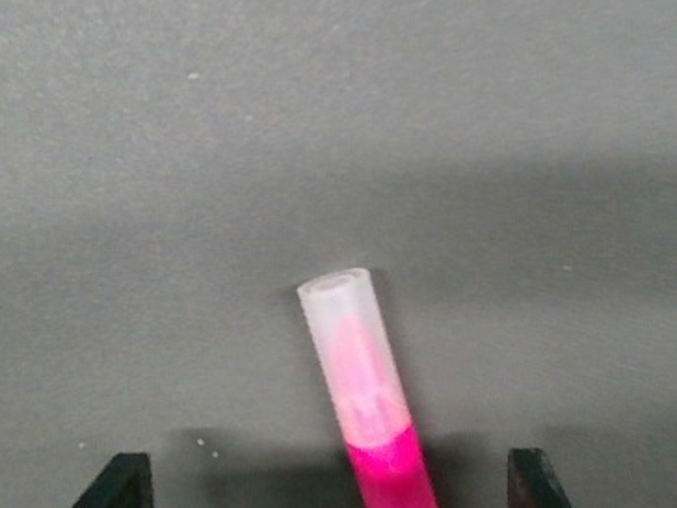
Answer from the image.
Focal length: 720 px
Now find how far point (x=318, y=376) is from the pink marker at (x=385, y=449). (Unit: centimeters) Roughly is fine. 2 centimeters.
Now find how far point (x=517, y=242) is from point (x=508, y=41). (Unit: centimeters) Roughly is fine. 4 centimeters.
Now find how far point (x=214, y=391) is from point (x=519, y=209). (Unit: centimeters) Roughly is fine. 8 centimeters.
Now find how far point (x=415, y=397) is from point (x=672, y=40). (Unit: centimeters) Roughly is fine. 9 centimeters.
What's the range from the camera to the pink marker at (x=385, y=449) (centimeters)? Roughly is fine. 16 centimeters.
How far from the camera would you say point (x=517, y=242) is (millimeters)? 151 millimeters.
